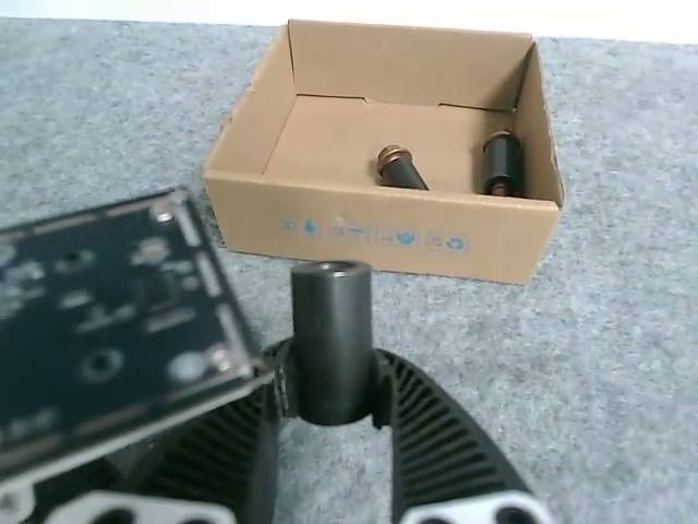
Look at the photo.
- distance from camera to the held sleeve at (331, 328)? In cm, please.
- Looks like 11.4 cm.
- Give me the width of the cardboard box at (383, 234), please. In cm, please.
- About 15.5 cm.
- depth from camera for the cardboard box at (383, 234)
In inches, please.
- Its depth is about 8.7 in.
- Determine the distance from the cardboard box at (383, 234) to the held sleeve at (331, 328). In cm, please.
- Approximately 11.1 cm.
